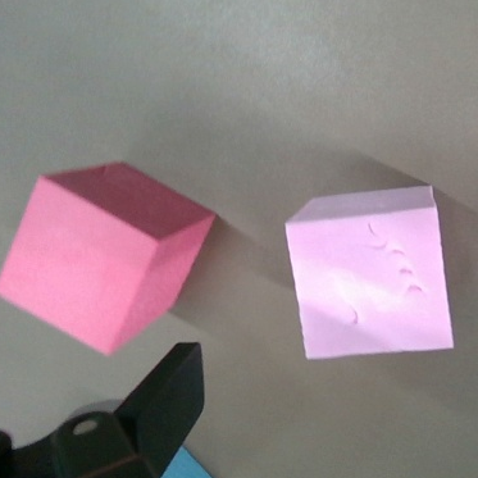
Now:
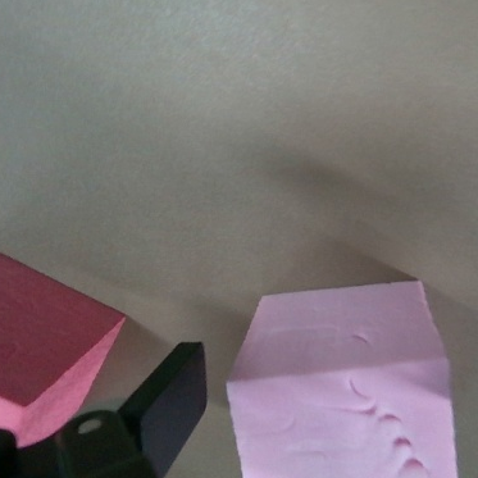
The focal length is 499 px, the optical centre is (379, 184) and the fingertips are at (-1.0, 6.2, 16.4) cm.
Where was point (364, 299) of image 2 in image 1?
[386, 193]
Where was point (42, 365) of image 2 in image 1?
[167, 224]
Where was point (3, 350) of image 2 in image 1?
[141, 212]
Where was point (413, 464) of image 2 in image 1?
[414, 289]
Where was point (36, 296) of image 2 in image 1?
[157, 192]
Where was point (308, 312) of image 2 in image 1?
[344, 200]
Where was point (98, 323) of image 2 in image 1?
[199, 212]
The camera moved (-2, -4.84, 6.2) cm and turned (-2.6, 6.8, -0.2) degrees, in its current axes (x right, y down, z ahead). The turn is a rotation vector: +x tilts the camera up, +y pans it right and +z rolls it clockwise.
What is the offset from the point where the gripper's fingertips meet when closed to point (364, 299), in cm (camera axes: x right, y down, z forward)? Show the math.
In image 1: (386, 193)
Lens distortion: small
Corrected for the turn = (386, 193) rotated by (2.6, -6.8, 0.2) degrees = (327, 170)
Disparity in y = 170 - 299 = -129 px
Pixels from centre = 170 - 184 = -14 px
Depth = (focal length · move down - pixels from centre · move ahead) / disparity = (499 · (-4.84) - (-14) · 6.2) / (-129) = (-2415.16 - (-86.8)) / (-129) = -2328.36 / (-129) = 18.0 cm
Right of the camera = (x - centre x) · depth / focal length = (364 - 379) · 18.0 / 499 = -0.5 cm
Down from the camera = (y - centre y) · depth / focal length = (299 - 184) · 18.0 / 499 = 4.1 cm
Offset = (right, down, depth) - fingertips = (-0.5, 4.1, 18.0) - (-1.0, 6.2, 16.4) = (0.5, -2.1, 1.6) cm
Would the fingertips close on that exact spot? no
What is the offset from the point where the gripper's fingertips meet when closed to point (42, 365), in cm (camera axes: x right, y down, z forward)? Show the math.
In image 1: (167, 224)
Lens distortion: small
Corrected for the turn = (167, 224) rotated by (2.6, -6.8, 0.2) degrees = (94, 202)
Disparity in y = 202 - 365 = -163 px
Pixels from centre = 202 - 184 = 18 px
Depth = (focal length · move down - pixels from centre · move ahead) / disparity = (499 · (-4.84) - 18 · 6.2) / (-163) = (-2415.16 - 111.6) / (-163) = -2526.76 / (-163) = 15.5 cm
Right of the camera ≈ -10.6 cm
Down from the camera ≈ 5.7 cm
Offset = (right, down, depth) - fingertips = (-10.6, 5.7, 15.5) - (-1.0, 6.2, 16.4) = (-9.6, -0.5, -0.9) cm
Would the fingertips close on that exact spot? no
